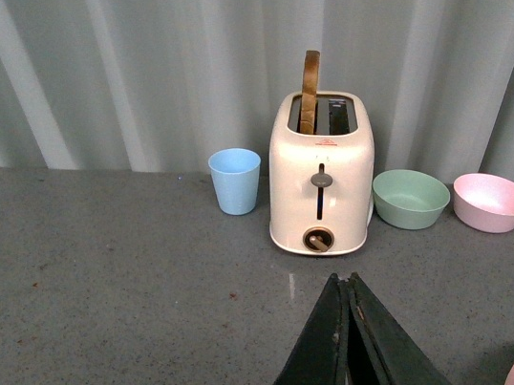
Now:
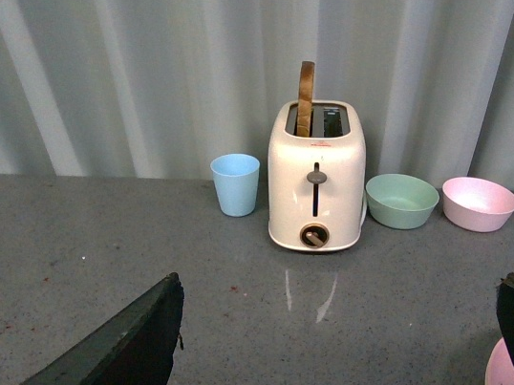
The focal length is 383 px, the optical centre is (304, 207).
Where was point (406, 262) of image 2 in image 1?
[415, 266]
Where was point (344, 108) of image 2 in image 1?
[351, 100]
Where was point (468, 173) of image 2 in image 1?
[480, 167]
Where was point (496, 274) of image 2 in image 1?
[510, 280]
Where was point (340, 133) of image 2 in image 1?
[346, 129]
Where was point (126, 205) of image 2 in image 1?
[120, 202]
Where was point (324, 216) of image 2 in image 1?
[329, 219]
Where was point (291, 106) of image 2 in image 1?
[295, 98]
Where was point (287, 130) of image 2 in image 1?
[289, 126]
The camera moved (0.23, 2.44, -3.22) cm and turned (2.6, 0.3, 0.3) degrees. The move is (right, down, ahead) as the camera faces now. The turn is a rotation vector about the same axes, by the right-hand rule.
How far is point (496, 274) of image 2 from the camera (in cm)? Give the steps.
Same point in image 1: (510, 280)
Lens distortion: small
With the camera's turn undone = (510, 280) rotated by (-2.6, -0.3, -0.3) degrees = (510, 297)
Disparity in y = 297 − 274 = 23 px
Pixels from centre = 297 − 207 = 90 px
Depth = (focal length × move down − pixels from centre × move ahead) ÷ disparity = (383 × 2.44 − 90 × (-3.22)) ÷ 23 = (934.52 − (-289.8)) ÷ 23 = 1224.32 ÷ 23 = 53.2 cm
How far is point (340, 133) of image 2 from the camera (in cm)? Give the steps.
Same point in image 1: (346, 129)
Lens distortion: small
With the camera's turn undone = (346, 129) rotated by (-2.6, -0.3, -0.3) degrees = (343, 147)
Disparity in y = 147 − 133 = 14 px
Pixels from centre = 147 − 207 = -60 px
Depth = (focal length × move down − pixels from centre × move ahead) ÷ disparity = (383 × 2.44 − (-60) × (-3.22)) ÷ 14 = (934.52 − 193.2) ÷ 14 = 741.32 ÷ 14 = 53.0 cm
